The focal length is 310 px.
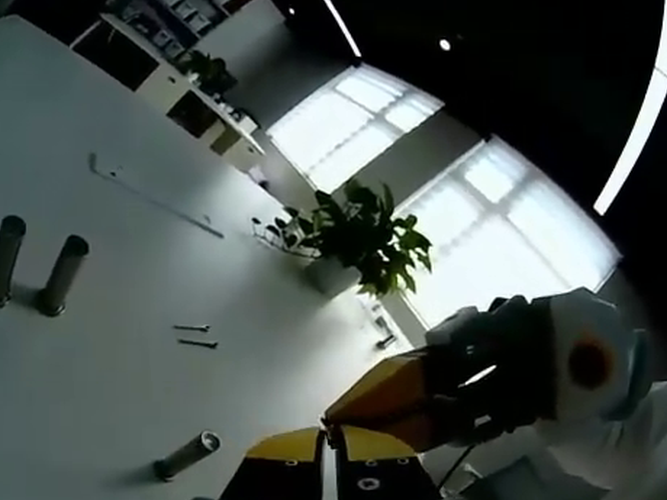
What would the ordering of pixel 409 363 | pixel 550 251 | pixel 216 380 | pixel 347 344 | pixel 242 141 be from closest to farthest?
1. pixel 409 363
2. pixel 216 380
3. pixel 347 344
4. pixel 550 251
5. pixel 242 141

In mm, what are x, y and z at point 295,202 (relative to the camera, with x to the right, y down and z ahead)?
(-424, -541, 3406)

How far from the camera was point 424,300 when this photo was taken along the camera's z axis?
247.6 centimetres

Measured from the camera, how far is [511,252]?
231.2 centimetres

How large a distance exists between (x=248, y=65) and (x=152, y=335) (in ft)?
18.388

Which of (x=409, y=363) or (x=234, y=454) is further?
(x=234, y=454)

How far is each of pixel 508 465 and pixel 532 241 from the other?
5.928 feet

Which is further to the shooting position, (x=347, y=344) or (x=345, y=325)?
(x=345, y=325)

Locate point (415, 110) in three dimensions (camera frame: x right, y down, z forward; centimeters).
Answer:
(96.0, -167.1, 329.9)

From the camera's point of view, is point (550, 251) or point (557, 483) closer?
point (557, 483)

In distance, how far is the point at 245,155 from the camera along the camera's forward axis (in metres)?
3.174

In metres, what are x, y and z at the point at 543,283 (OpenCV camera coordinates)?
(1.738, 0.211, 2.116)

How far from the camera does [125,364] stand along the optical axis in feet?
0.624

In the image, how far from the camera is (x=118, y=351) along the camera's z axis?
0.632ft

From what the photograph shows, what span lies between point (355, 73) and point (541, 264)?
351.7 centimetres

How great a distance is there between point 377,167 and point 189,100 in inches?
91.33

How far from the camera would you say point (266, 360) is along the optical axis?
0.381 meters

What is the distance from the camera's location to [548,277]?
211.1cm

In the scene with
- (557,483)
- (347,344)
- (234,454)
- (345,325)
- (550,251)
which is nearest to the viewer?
(234,454)

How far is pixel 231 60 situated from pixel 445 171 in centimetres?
401.3

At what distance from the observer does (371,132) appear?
3417 millimetres

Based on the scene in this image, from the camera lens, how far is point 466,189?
8.759ft

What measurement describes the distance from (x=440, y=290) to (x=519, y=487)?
5.555 feet
